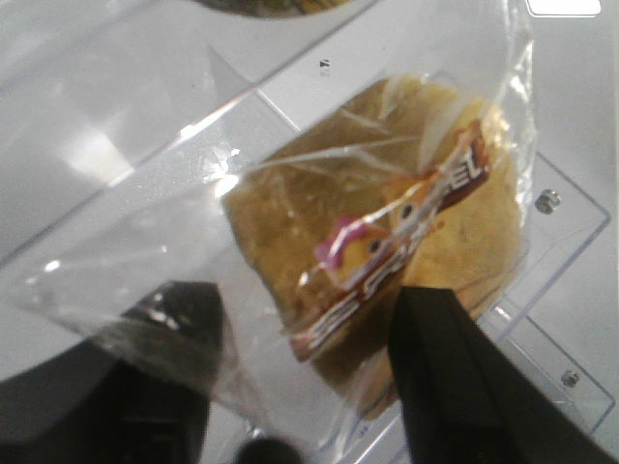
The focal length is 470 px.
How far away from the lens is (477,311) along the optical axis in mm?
143

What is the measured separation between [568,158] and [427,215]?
253 mm

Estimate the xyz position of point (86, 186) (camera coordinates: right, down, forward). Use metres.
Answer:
(-0.135, -0.015, 0.288)

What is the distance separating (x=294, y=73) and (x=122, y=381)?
28.1 centimetres

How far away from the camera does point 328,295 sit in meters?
0.10

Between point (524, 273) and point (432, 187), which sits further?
point (524, 273)

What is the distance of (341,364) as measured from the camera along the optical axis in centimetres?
11.8

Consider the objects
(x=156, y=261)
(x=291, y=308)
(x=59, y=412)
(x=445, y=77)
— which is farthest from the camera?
(x=445, y=77)

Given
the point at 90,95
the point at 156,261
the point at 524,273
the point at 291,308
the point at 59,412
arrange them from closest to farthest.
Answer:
the point at 59,412
the point at 291,308
the point at 156,261
the point at 524,273
the point at 90,95

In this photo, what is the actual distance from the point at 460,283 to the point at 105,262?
8.06 inches

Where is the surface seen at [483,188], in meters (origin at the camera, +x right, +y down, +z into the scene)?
(0.047, -0.006, 0.131)

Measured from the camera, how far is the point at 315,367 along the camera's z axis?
11.4cm

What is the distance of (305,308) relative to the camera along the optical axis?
10.4 centimetres

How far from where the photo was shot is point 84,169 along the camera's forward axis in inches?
11.49

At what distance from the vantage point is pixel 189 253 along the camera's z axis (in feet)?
0.89

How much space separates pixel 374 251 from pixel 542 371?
8.39 inches

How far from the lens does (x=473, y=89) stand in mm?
331

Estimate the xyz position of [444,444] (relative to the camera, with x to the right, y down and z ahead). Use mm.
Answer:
(21, 37, 75)

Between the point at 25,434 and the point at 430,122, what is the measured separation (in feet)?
0.37

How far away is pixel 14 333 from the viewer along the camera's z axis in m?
0.25

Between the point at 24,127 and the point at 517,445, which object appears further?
the point at 24,127

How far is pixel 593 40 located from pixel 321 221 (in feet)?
1.18
